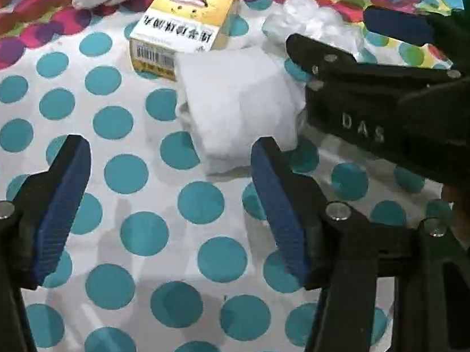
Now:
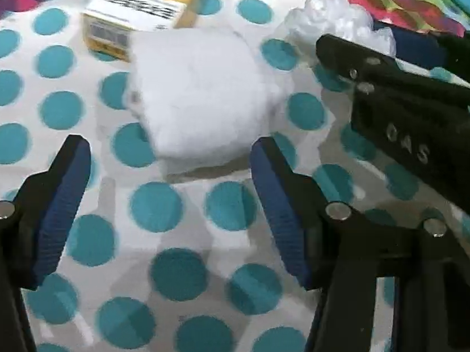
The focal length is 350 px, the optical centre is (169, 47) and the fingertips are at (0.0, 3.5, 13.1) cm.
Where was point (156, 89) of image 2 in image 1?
[203, 101]
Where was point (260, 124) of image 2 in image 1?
[288, 129]
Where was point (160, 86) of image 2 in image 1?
[206, 98]
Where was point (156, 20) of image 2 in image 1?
[195, 42]
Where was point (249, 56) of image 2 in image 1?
[276, 71]
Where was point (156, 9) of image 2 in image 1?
[195, 33]
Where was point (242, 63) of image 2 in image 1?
[271, 77]
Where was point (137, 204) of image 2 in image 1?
[184, 200]
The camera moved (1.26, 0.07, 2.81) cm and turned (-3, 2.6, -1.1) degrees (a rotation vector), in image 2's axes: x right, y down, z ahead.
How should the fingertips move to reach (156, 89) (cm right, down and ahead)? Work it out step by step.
Match in image 1: (203, 101)
Lens distortion: small
Without the rotation = (203, 101) rotated by (3, -2.6, 1.1) degrees = (186, 83)
Shift in x = 186 - 156 = 30 px
Pixels from centre = 186 - 169 = 17 px
Depth = (focal length * move right - pixels from centre * move ahead) / shift = (350 * 1.26 - 17 * 2.81) / 30 = (441 - 47.77) / 30 = 393.23 / 30 = 13.1 cm
Right of the camera = (x - centre x) * depth / focal length = (156 - 169) * 13.1 / 350 = -0.5 cm
Down from the camera = (y - centre y) * depth / focal length = (89 - 47) * 13.1 / 350 = 1.6 cm
From the fingertips = (right, down, depth) - fingertips = (-0.5, 1.6, 13.1) - (0.0, 3.5, 13.1) = (-0.5, -1.9, 0.0) cm
Is that point where the fingertips would close? no
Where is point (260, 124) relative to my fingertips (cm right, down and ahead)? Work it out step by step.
Match in image 1: (288, 129)
Lens distortion: too large to triangulate
Depth ~ 13.2 cm
Right of the camera ~ 3.6 cm
Down from the camera ~ 3.0 cm
From the fingertips = (right, down, depth) - fingertips = (3.6, 3.0, 13.2) - (0.0, 3.5, 13.1) = (3.6, -0.5, 0.1) cm
Is that point where the fingertips would close? maybe
